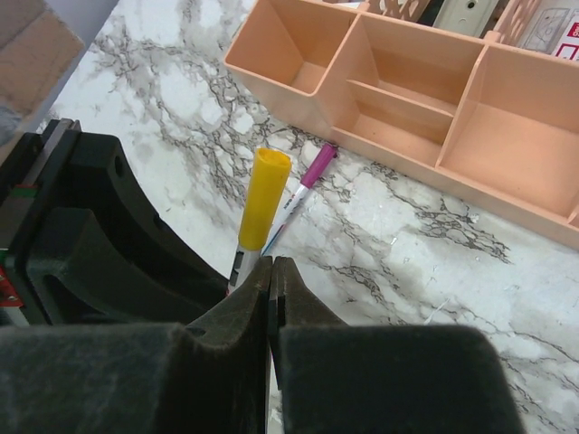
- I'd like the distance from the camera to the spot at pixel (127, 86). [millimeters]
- approximately 431 millimeters
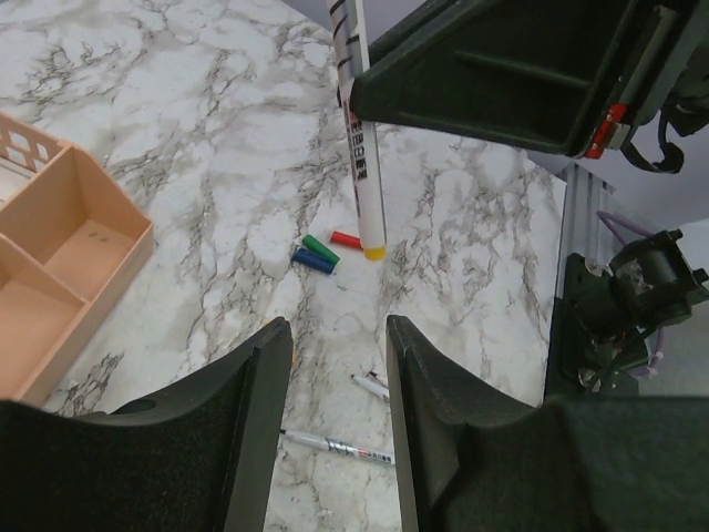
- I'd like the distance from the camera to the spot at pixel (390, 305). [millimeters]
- approximately 449 millimeters
